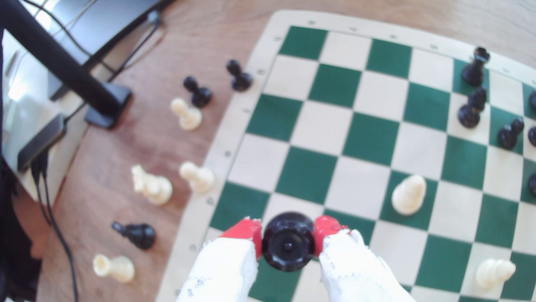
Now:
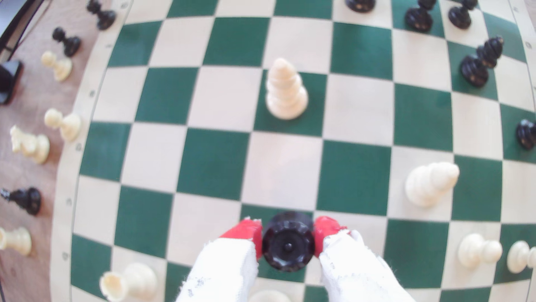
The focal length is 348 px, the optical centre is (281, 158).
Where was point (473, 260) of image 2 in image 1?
out of view
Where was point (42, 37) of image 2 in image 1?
[159, 72]
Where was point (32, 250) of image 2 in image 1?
[135, 280]
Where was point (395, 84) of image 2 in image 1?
[483, 194]
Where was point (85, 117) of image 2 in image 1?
[219, 175]
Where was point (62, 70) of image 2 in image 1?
[192, 120]
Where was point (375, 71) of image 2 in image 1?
[471, 182]
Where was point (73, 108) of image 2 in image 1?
[205, 162]
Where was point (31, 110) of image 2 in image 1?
[149, 148]
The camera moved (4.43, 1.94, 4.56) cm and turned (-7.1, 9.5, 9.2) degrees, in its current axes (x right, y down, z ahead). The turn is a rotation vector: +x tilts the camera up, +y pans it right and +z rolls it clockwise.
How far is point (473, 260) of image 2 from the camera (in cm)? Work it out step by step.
Match in image 1: out of view, so can't triangulate
Depth ≈ 14.2 cm
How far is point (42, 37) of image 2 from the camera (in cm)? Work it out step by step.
Match in image 1: (159, 72)
Lens distortion: too large to triangulate
Depth ≈ 21.9 cm
